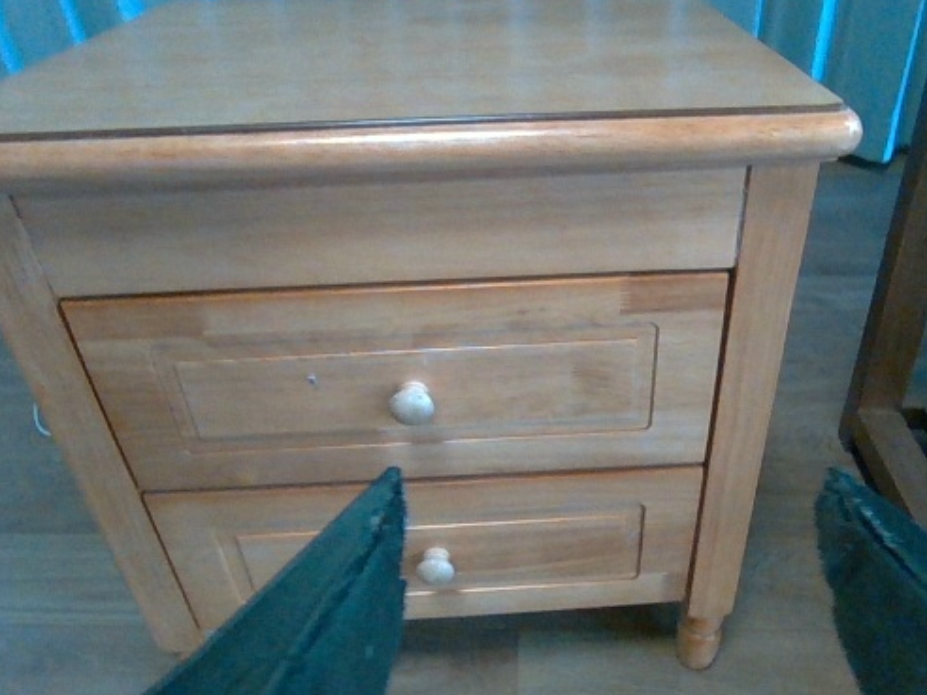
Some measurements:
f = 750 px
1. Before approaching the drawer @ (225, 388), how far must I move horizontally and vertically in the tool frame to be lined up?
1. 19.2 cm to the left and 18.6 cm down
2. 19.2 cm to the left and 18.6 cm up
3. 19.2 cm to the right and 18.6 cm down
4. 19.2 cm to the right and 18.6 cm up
1
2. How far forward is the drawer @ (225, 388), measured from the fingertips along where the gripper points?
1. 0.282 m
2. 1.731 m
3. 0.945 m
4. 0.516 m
1
